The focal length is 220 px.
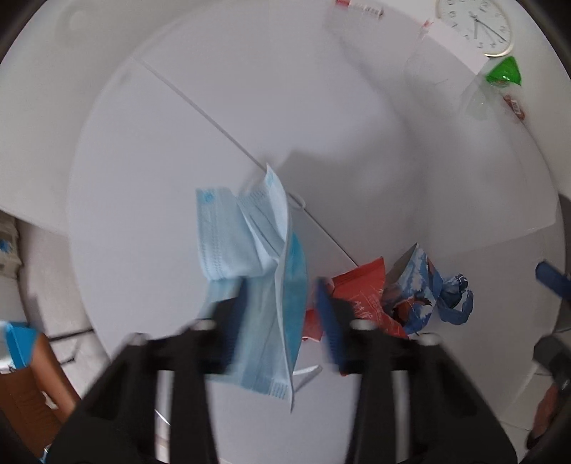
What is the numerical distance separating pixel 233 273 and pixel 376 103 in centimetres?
24.6

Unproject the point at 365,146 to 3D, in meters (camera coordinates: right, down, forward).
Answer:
(0.084, -0.085, 0.198)

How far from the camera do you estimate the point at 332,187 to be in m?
0.18

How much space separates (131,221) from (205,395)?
183mm

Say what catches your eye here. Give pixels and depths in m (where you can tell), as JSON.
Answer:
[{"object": "red wrapper", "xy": [360, 289]}, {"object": "crumpled blue wrapper", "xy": [455, 296], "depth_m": 0.151}, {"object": "blue-and-white carton", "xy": [414, 285], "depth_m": 0.145}, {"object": "brown chair", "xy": [25, 385]}, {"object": "white round table", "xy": [178, 125], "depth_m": 0.199}]

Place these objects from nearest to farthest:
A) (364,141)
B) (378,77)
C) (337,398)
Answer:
(337,398), (364,141), (378,77)

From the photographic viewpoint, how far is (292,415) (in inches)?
5.38

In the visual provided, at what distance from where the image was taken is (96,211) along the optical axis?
0.17 m

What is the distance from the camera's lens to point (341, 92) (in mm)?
217

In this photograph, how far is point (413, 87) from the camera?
0.768 ft

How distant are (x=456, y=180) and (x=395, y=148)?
92 millimetres

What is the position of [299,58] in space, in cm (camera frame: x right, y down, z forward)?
(2.5, -23.9, 23.3)

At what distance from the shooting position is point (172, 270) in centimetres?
16.4

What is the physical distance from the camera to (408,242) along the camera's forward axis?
175mm

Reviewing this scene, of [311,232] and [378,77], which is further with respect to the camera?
[378,77]

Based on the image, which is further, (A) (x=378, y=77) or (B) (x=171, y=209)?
(A) (x=378, y=77)

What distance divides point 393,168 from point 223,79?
0.22 m

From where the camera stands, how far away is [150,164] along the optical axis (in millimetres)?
187
